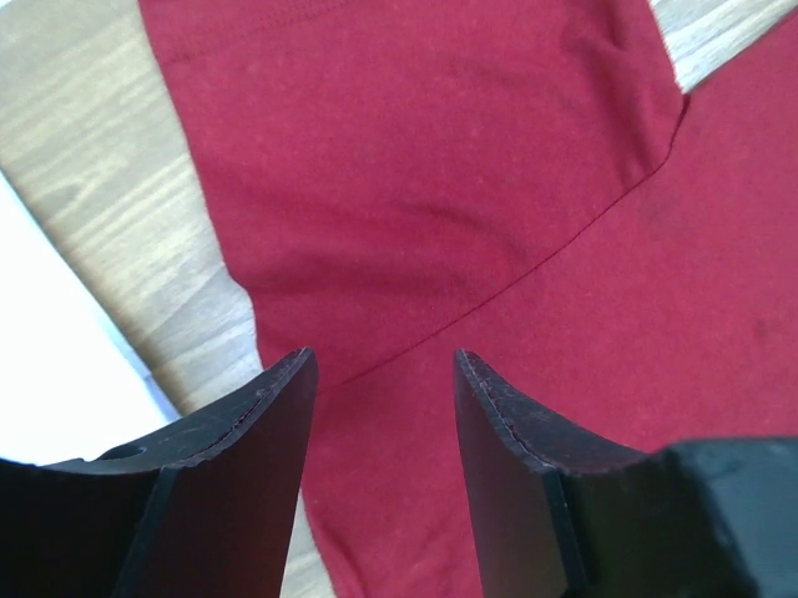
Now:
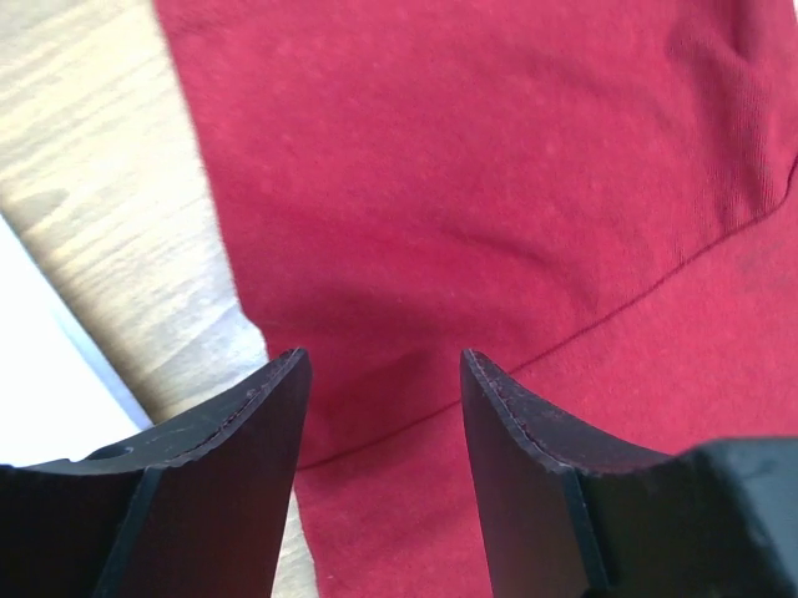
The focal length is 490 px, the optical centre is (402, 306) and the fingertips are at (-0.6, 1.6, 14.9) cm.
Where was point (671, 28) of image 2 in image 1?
[562, 28]
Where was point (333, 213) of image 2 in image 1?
[300, 195]
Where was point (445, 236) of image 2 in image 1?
[393, 207]
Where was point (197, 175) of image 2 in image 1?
[183, 168]
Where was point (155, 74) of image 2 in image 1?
[146, 89]
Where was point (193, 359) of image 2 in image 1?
[185, 320]
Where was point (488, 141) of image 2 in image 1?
[422, 129]
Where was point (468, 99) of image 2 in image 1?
[403, 96]
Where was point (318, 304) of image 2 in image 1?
[291, 266]
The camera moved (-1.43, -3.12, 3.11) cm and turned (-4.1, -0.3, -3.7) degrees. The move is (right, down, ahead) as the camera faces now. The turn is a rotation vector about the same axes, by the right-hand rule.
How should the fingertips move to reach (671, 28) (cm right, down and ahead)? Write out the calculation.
Match in image 1: (562, 28)
Lens distortion: small
Corrected for the turn = (562, 28) rotated by (4.1, 0.3, 3.7) degrees = (592, -9)
Shift in x = 592 − 671 = -79 px
Pixels from centre = 592 − 402 = 190 px
Depth = (focal length × move right − pixels from centre × move ahead) / shift = (490 × (-1.43) − 190 × 3.11) / (-79) = (-700.7 − 590.9) / (-79) = -1291.6 / (-79) = 16.3 cm
Right of the camera ≈ 9.1 cm
Down from the camera ≈ -9.4 cm
From the fingertips = (right, down, depth) − fingertips = (9.1, -9.4, 16.3) − (-0.6, 1.6, 14.9) = (9.7, -11.0, 1.4) cm
Would the fingertips close on that exact spot? no
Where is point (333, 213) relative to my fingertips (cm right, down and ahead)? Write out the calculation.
Match in image 1: (300, 195)
Lens distortion: small
Corrected for the turn = (300, 195) rotated by (4.1, 0.3, 3.7) degrees = (309, 151)
Shift in y = 151 − 213 = -62 px
Pixels from centre = 151 − 306 = -155 px
Depth = (focal length × move down − pixels from centre × move ahead) / shift = (490 × (-3.12) − (-155) × 3.11) / (-62) = (-1528.8 − (-482.05)) / (-62) = -1046.75 / (-62) = 16.9 cm
Right of the camera = (x − centre x) × depth / focal length = (333 − 402) × 16.9 / 490 = -2.4 cm
Down from the camera = (y − centre y) × depth / focal length = (213 − 306) × 16.9 / 490 = -3.2 cm
From the fingertips = (right, down, depth) − fingertips = (-2.4, -3.2, 16.9) − (-0.6, 1.6, 14.9) = (-1.8, -4.8, 2.0) cm
Would the fingertips close on that exact spot? no
